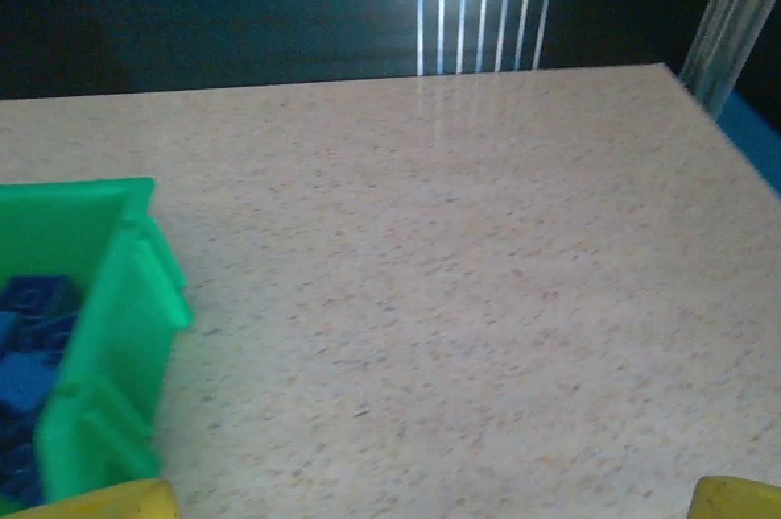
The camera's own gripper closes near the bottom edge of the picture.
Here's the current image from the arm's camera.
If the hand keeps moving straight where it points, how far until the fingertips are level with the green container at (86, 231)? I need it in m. Measured along the approach axis, the fingertips are short of the green container at (86, 231) by 0.185 meters.
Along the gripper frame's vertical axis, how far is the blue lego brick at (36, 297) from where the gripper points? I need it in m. The up/down move of the end effector in its own frame that lines it up with the blue lego brick at (36, 297) is 0.042 meters down.
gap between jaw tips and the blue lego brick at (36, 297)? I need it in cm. Straight-line range from the fingertips to the blue lego brick at (36, 297): 28.5 centimeters.
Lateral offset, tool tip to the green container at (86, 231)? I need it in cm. Lining my fingers up with the green container at (86, 231) takes a sideways move of 17.6 centimeters left.
